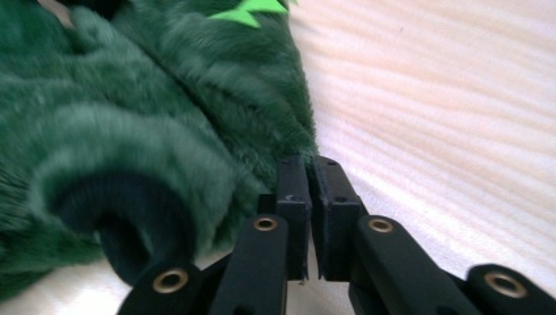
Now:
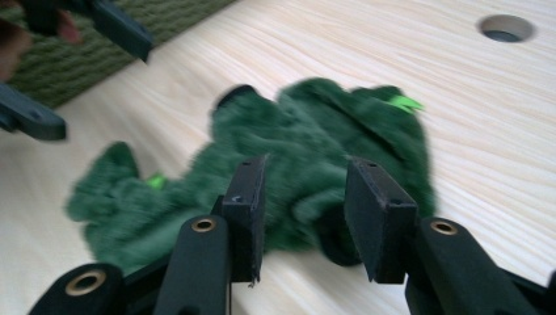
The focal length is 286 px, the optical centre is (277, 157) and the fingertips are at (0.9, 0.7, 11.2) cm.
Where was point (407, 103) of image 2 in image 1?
[260, 6]
